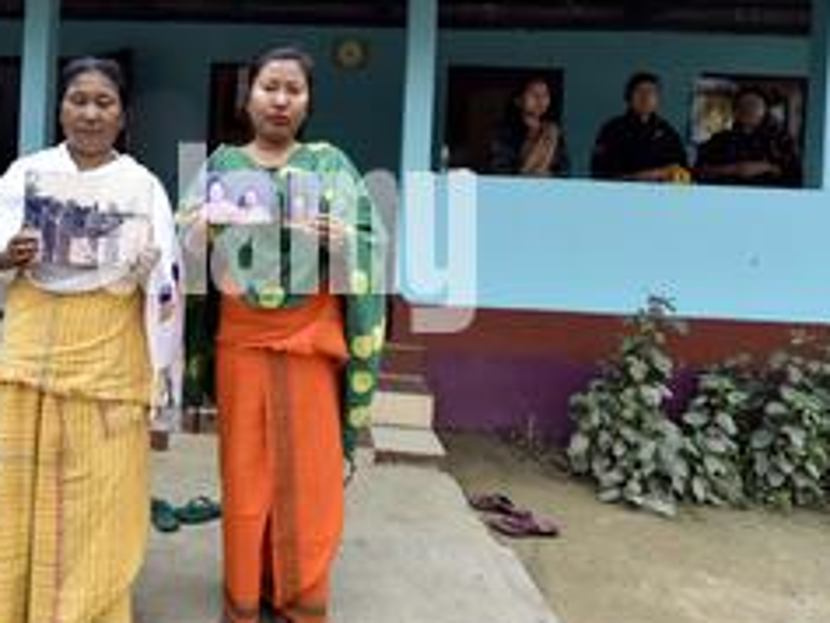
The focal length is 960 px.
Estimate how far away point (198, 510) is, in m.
3.482
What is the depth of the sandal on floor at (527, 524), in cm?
385.2
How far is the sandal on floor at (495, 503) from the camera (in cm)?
405.5
